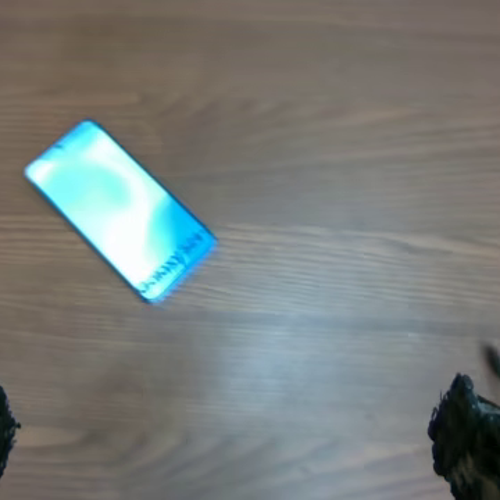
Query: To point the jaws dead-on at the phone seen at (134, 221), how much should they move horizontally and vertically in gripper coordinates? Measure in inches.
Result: Shift 3.1 inches left and 2.6 inches down.
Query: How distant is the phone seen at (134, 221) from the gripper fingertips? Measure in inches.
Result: About 11.2 inches straight-line.
